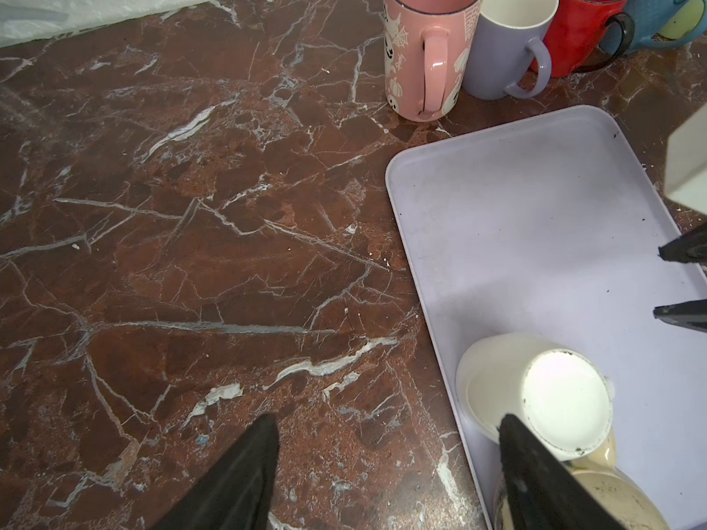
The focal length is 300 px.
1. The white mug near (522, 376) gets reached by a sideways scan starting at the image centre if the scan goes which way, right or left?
right
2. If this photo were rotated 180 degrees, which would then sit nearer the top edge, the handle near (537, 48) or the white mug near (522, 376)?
the white mug
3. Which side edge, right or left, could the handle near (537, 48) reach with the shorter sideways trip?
right
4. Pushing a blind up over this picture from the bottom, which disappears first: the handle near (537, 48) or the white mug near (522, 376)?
the white mug
